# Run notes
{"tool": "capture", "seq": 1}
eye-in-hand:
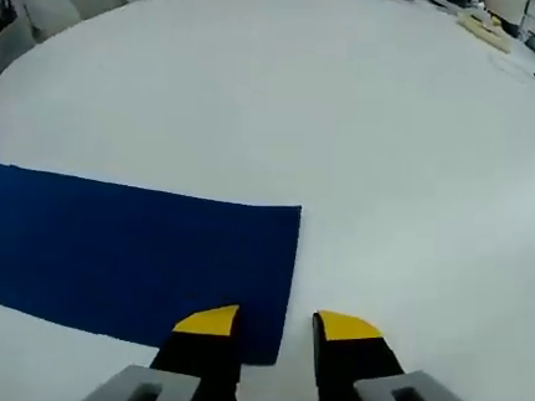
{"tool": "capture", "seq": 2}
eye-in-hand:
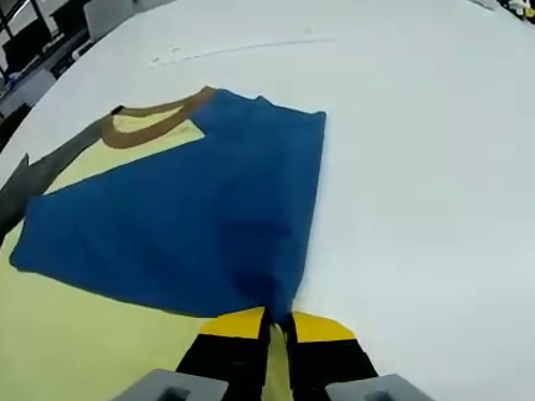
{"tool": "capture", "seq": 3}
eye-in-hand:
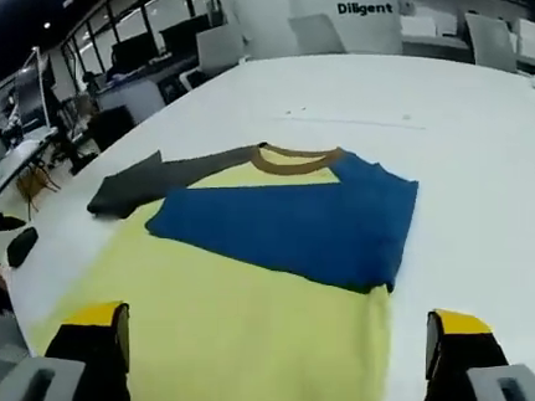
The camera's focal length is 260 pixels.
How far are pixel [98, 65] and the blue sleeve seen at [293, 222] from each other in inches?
Roughly 227.6 in.
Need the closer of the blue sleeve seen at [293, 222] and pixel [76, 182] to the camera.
The closer one is the blue sleeve seen at [293, 222].
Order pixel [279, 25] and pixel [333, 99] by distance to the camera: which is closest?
Pixel [333, 99] is nearer.
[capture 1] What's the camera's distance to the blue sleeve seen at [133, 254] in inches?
Looks like 5.4 in.
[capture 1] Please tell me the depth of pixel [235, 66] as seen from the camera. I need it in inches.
About 10.2 in.
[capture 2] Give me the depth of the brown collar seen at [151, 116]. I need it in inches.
Somewhere near 9.3 in.
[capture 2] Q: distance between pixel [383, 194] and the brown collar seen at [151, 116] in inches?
8.7 in
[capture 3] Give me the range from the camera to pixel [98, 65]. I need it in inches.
It's about 156.4 in away.
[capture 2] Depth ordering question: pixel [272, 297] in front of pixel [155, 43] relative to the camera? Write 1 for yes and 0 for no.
1
